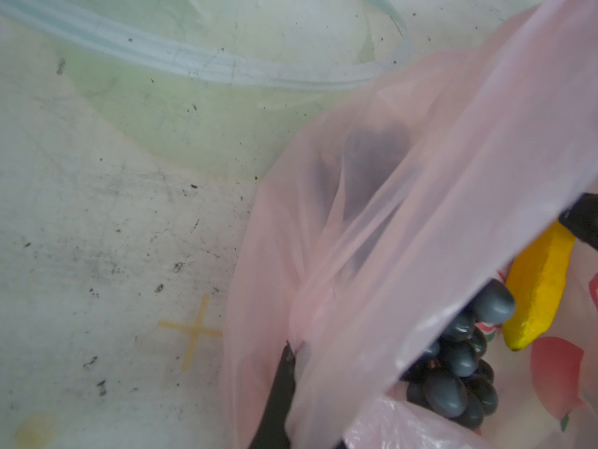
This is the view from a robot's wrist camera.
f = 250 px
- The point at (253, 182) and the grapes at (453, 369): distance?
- 142 mm
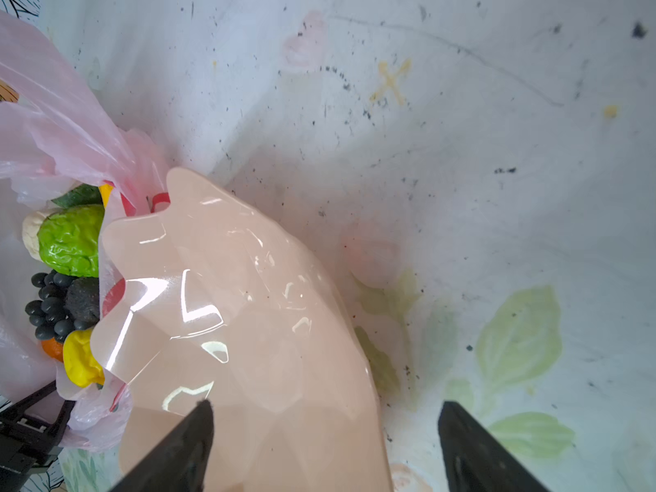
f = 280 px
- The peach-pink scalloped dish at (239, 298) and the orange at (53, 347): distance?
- 334 mm
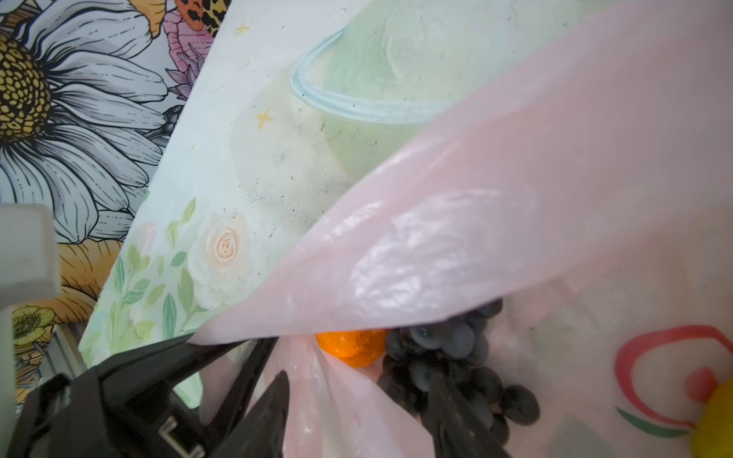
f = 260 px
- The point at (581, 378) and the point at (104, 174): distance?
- 550 mm
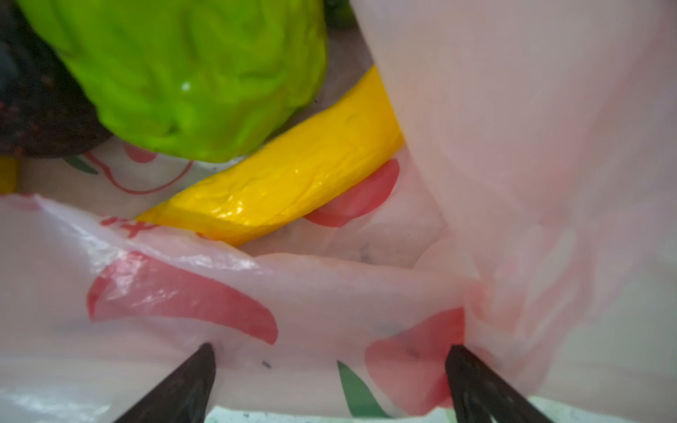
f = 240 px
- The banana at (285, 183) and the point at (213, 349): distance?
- 65 mm
